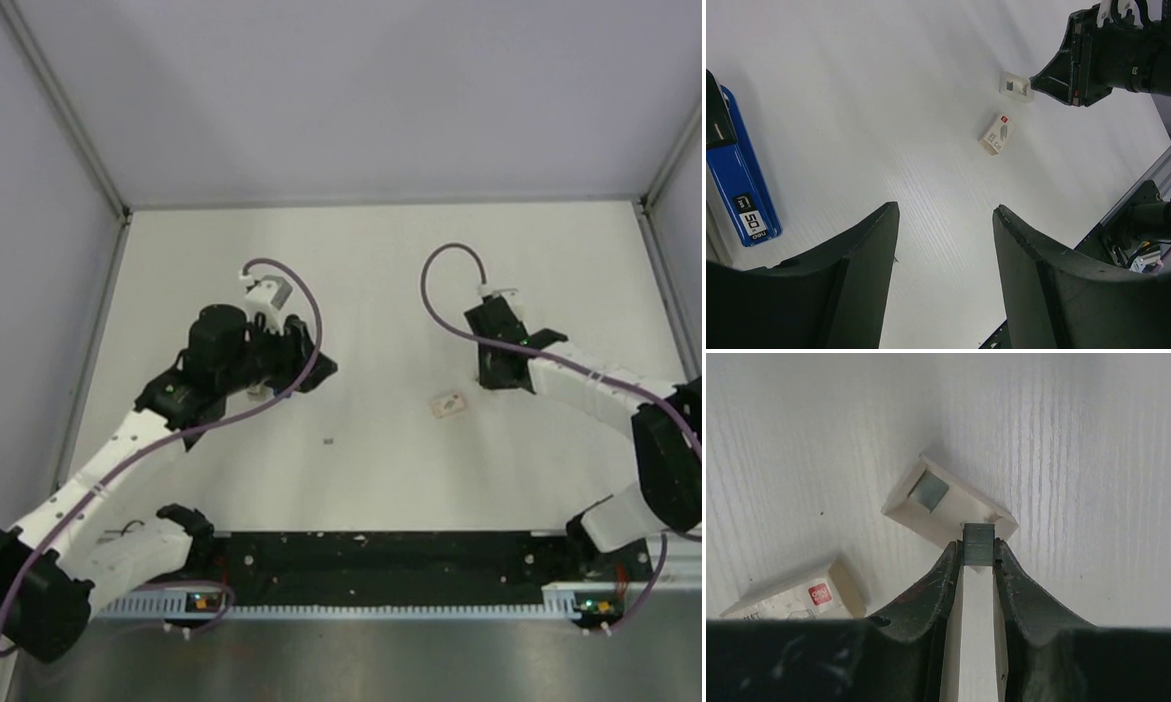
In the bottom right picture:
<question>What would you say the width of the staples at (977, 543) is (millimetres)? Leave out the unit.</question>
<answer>12</answer>
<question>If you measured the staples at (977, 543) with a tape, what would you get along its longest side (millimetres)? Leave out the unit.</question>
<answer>17</answer>
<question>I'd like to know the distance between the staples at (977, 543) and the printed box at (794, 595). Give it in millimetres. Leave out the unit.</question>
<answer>87</answer>
